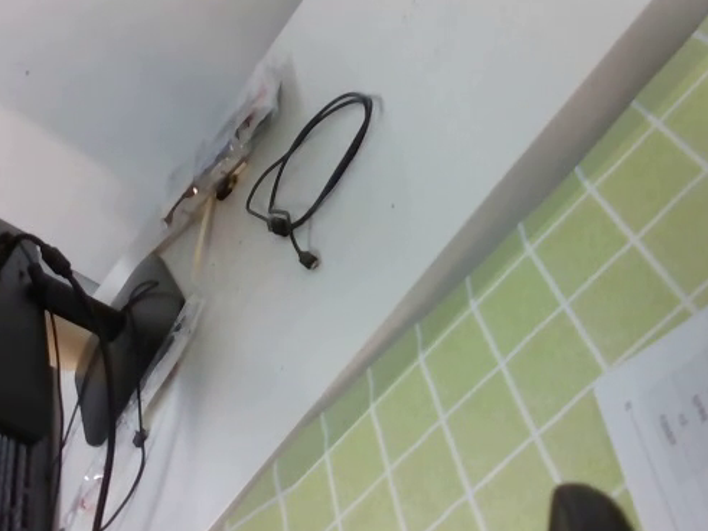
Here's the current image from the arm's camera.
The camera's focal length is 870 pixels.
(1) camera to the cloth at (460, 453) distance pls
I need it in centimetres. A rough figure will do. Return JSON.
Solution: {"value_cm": 40}
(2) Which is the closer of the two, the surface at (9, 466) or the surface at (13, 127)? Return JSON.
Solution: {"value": "surface at (9, 466)"}
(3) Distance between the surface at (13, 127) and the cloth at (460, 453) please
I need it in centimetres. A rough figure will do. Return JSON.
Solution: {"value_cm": 104}
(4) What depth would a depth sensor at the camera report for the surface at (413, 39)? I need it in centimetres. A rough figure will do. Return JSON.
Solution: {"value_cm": 73}
